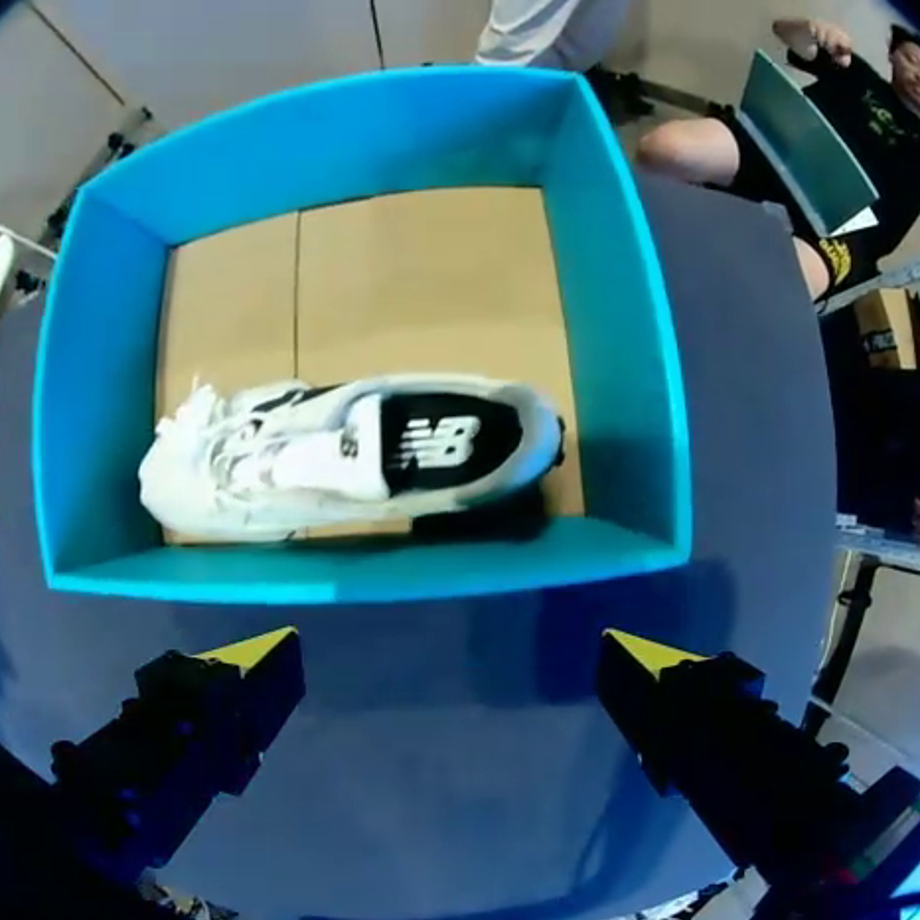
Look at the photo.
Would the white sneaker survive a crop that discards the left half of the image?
No.
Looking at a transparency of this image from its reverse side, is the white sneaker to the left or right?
Right.
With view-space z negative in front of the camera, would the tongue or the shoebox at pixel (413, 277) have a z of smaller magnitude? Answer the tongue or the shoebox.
The tongue.
